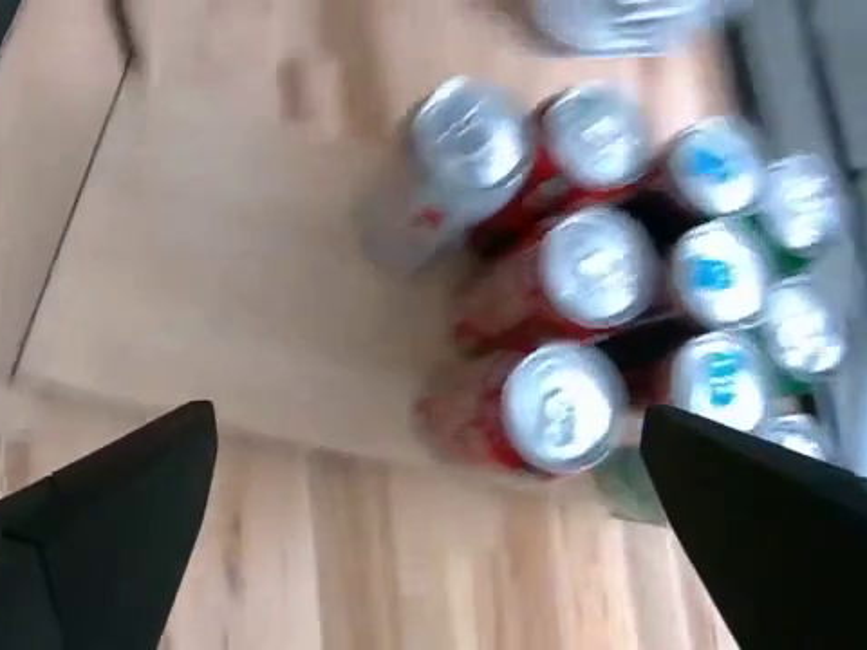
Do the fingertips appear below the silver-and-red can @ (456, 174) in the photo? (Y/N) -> Y
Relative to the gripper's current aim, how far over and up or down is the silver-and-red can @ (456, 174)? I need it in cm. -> Right: 1.8 centimetres, up: 2.8 centimetres
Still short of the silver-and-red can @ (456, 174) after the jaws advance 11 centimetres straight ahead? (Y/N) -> Y
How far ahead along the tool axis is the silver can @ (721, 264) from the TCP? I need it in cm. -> 16.2 centimetres
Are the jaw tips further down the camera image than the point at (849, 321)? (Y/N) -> Y
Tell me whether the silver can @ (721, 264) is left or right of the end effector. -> Right
